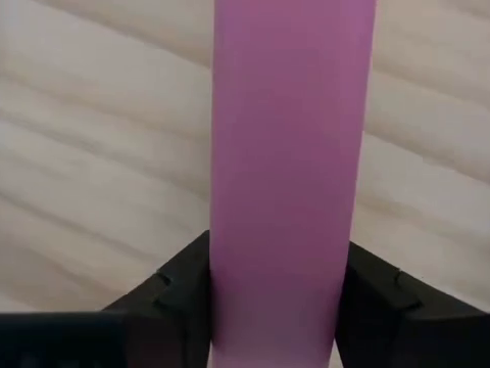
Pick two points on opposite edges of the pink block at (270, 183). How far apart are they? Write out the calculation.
Physical size ≈ 3.0 cm
Endpoints: (213, 182), (356, 185)
Size in the image = √((356 − 213)² + (185 − 182)²) = 143 px
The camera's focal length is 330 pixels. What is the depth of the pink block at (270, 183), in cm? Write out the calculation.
Depth = focal length × physical size ÷ size in the image = 330 × 3.0 ÷ 143 = 6.9 cm
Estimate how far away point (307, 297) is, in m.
0.07
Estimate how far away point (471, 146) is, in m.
0.15
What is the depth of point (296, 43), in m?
0.06
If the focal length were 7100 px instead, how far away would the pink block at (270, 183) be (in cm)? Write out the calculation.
Depth = focal length × physical size ÷ size in the image = 7100 × 3.0 ÷ 143 = 149.0 cm
